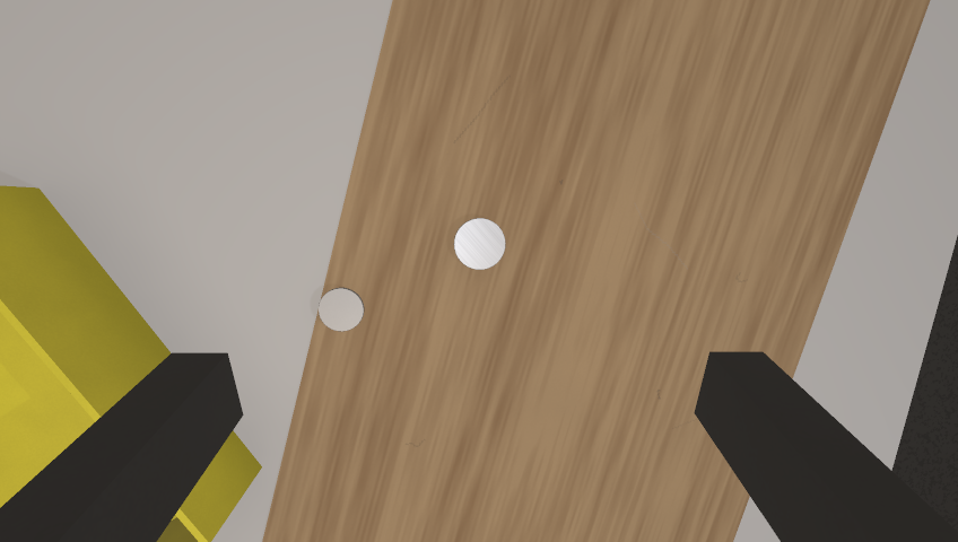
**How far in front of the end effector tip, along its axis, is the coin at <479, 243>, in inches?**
The coin at <479, 243>: 4.4 in.

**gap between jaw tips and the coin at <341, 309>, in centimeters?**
roughly 12.2 cm

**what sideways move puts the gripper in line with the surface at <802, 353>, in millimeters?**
Just about 165 mm right.

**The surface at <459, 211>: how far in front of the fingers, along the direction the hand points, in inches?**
Still 4.6 in.

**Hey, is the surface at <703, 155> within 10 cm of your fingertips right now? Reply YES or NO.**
NO.

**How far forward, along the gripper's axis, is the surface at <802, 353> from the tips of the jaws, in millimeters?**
Something like 112 mm.

